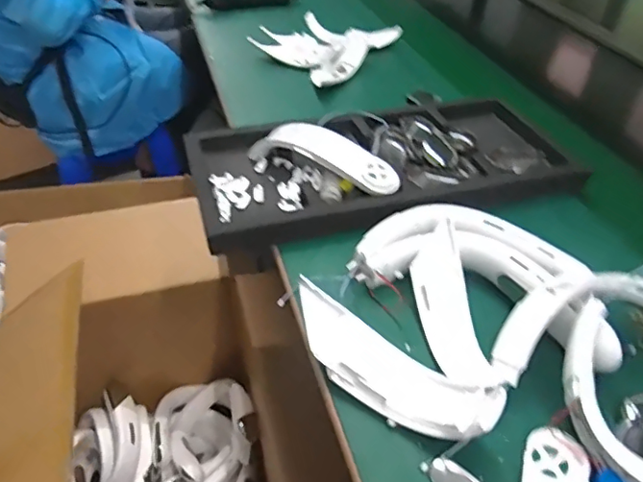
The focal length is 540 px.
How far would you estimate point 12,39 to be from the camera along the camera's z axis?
1.15m

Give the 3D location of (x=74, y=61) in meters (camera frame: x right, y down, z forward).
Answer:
(-0.545, -0.395, 1.186)

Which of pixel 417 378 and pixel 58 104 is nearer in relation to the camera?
pixel 417 378

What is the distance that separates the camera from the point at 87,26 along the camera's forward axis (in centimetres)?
124.9

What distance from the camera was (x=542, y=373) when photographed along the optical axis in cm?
43.7

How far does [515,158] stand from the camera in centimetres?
67.3

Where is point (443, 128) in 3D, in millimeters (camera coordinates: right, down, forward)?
(159, -147, 710)

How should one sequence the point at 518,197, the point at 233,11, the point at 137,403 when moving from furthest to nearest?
the point at 233,11 > the point at 137,403 > the point at 518,197

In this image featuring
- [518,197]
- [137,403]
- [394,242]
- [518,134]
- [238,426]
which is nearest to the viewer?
[394,242]

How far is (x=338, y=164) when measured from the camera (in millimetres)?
613

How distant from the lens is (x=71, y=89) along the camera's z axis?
118.1 cm

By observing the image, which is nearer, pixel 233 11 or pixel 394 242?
pixel 394 242

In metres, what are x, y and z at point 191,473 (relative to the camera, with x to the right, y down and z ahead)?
(-0.208, 0.373, 0.866)

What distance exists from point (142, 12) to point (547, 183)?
1.10m

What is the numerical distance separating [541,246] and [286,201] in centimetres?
26.7

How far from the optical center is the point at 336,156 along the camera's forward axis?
24.38 inches

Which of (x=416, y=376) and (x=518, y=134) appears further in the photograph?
(x=518, y=134)

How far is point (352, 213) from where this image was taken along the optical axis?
58.1cm

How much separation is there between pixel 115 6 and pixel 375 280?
1.07m

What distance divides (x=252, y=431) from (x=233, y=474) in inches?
4.21

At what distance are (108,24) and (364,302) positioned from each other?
108.6 cm

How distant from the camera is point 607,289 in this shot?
0.44m

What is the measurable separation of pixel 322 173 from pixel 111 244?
477 mm
